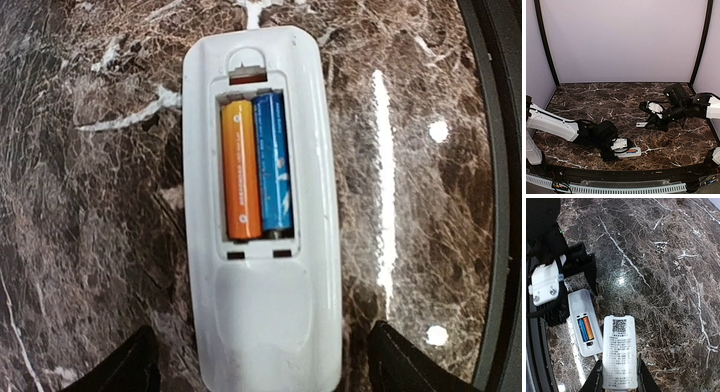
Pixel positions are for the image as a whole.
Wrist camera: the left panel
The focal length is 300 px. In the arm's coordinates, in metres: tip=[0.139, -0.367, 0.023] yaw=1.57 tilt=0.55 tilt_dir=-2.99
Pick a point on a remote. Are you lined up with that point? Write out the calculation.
Remote: pixel (313, 191)
Going straight down, the gripper lands at: (264, 342)
Offset right in the image ~ 0.015 m
Offset up in the image ~ 0.049 m
Image right, in the arm's axes = (cos(yaw), sin(yaw)) = (cos(1.57), sin(1.57)) = (0.001, 1.000)
Image up, in the arm's axes = (-sin(yaw), cos(yaw)) = (-1.000, 0.001)
Move = offset right * image right + offset up * image up = 0.015 * (0.001, 1.000) + 0.049 * (-1.000, 0.001) = (-0.049, 0.015) m
New position = tip + move = (0.139, -0.367) + (-0.049, 0.015) = (0.090, -0.352) m
Distance to move = sqrt((-0.049)**2 + 0.015**2) = 0.051 m
Lined up (within 0.02 m)? 0.051 >= 0.02, so no
